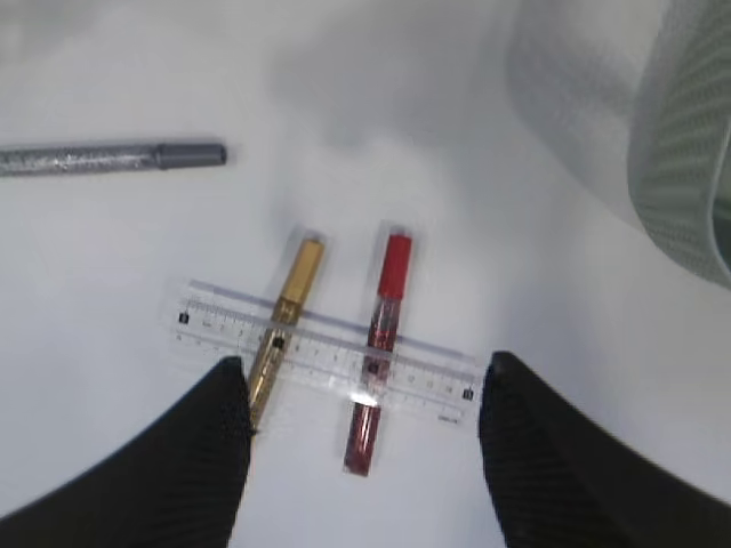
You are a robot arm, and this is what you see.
- Along the gripper's axis, how far is the silver glue pen at x=109, y=158 ahead of the jaws? Roughly is fine.
- approximately 188 mm
- How far laterally do the gripper fingers have to travel to be aligned with the red glue pen at x=393, y=268? Roughly is fine.
- right: 19 mm
- How far is it from the fingertips to the gold glue pen at x=282, y=320? Roughly is fine.
- approximately 177 mm
- Do I correct left or right to get aligned with the silver glue pen at x=109, y=158?
- left
